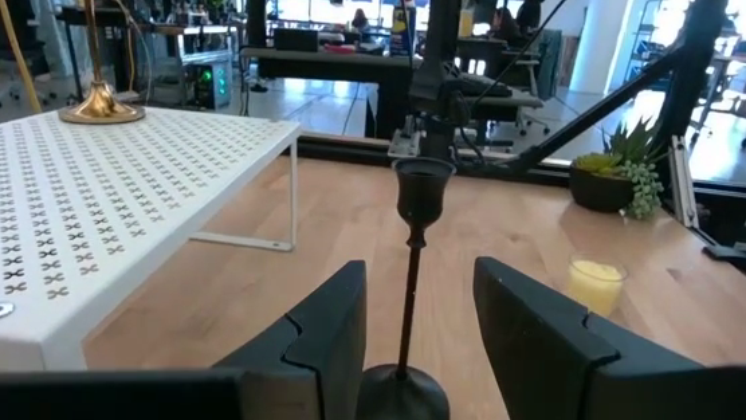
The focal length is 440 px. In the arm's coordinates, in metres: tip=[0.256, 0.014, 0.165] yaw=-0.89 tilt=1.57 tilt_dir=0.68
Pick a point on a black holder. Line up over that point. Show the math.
Black holder: pixel (404, 407)
Where the gripper would land: below the image
Error right in the image ≈ 0.020 m
Error up in the image ≈ 0.114 m
Image right, in the arm's axes = (cos(yaw), sin(yaw)) = (cos(-0.89), sin(-0.89)) = (0.629, -0.777)
Image up, in the arm's axes = (-sin(yaw), cos(yaw)) = (0.777, 0.629)
Move = error right × image right + error up × image up = 0.020 × (0.629, -0.777) + 0.114 × (0.777, 0.629) = (0.101, 0.056) m
Target = tip + move = (0.256, 0.014) + (0.101, 0.056) = (0.357, 0.070) m
Distance to move = √(0.101² + 0.056²) = 0.115 m
Already lined up (within 0.02 m)? 0.115 ≥ 0.02, so no
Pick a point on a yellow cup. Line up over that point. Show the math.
Yellow cup: pixel (595, 286)
Where the gripper would land: below the image
Error right in the image ≈ 0.195 m
Error up in the image ≈ 0.239 m
Image right, in the arm's axes = (cos(yaw), sin(yaw)) = (cos(-0.89), sin(-0.89)) = (0.629, -0.777)
Image up, in the arm's axes = (-sin(yaw), cos(yaw)) = (0.777, 0.629)
Move = error right × image right + error up × image up = 0.195 × (0.629, -0.777) + 0.239 × (0.777, 0.629) = (0.308, -0.001) m
Target = tip + move = (0.256, 0.014) + (0.308, -0.001) = (0.564, 0.013) m
Distance to move = √(0.308² + (-0.001)²) = 0.308 m
Already lined up (within 0.02 m)? 0.308 ≥ 0.02, so no
